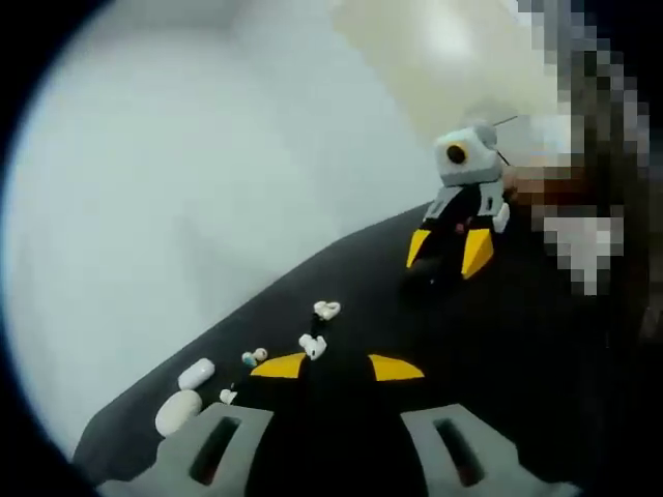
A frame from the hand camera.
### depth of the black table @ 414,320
15.1 centimeters

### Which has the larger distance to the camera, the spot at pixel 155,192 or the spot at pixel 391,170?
The spot at pixel 391,170

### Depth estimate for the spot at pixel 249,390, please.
7.0 centimeters

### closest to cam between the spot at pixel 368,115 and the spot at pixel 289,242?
The spot at pixel 368,115

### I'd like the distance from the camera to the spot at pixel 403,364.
9.2 centimeters

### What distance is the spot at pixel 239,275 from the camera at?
63.4 centimeters

